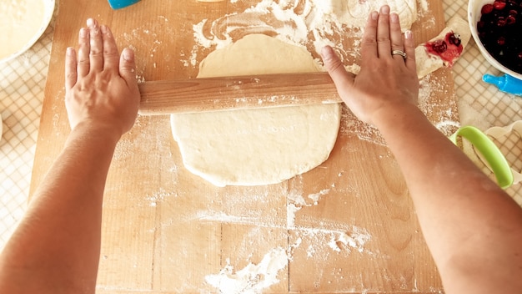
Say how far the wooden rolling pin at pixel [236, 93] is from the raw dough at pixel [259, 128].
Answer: about 0.068 metres
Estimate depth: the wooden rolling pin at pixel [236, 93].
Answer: about 0.839 metres
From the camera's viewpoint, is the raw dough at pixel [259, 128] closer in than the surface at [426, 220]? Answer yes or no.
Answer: no
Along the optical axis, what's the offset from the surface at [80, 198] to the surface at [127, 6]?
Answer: about 0.283 metres
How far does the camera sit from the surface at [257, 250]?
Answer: about 0.834 metres
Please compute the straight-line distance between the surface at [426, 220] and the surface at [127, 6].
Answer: about 0.595 metres
